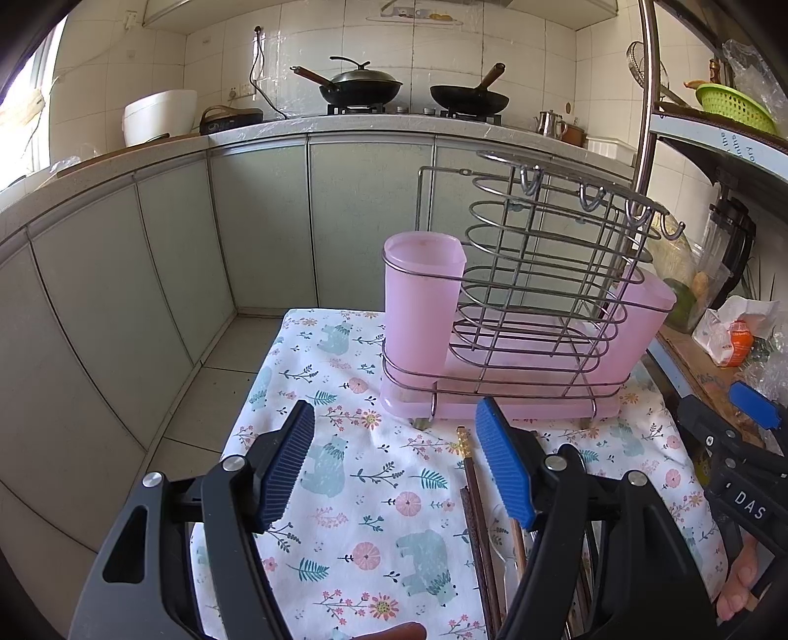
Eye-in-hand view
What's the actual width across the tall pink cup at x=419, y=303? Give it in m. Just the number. 0.053
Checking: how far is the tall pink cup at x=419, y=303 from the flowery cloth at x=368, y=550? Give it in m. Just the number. 0.190
